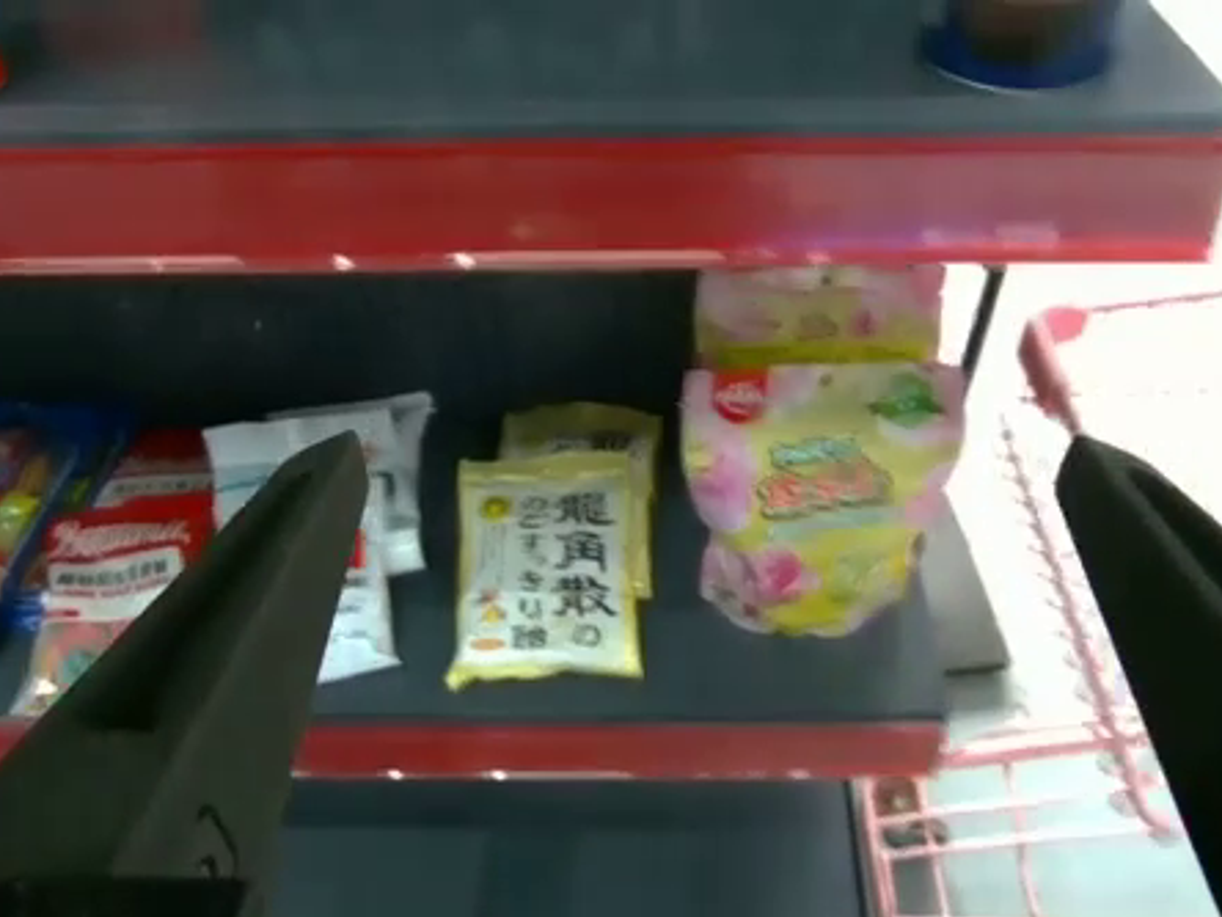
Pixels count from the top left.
In reality, the yellow packet is 11.6 centimetres wide.
The yellow packet lies at a distance from the pink-green bag of about 20.8 centimetres.
Between the yellow packet and the pink-green bag, the greater distance from the camera belongs to the yellow packet.
